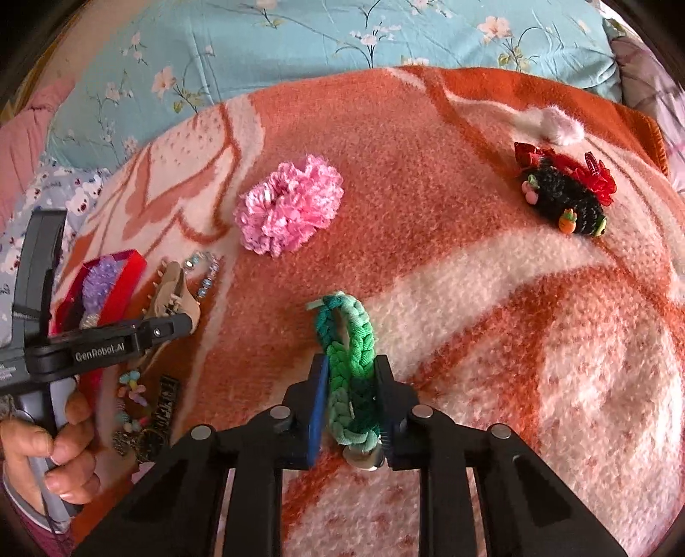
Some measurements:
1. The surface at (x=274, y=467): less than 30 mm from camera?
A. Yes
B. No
B
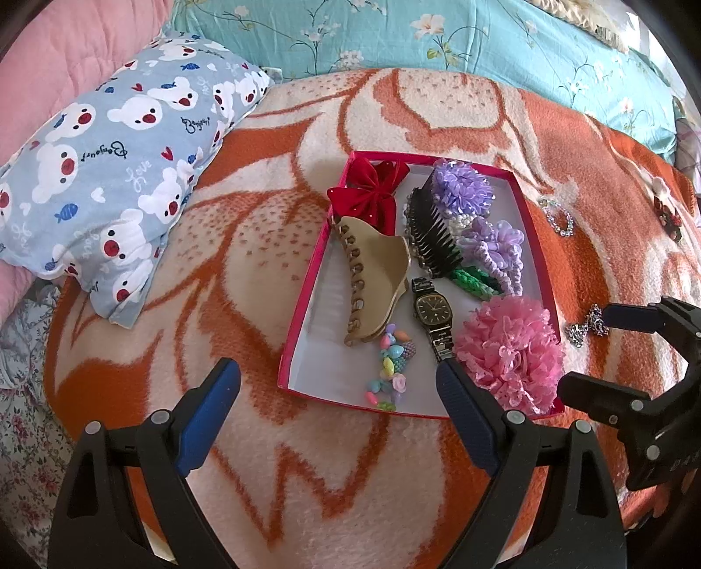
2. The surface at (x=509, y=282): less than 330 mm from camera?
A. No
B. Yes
B
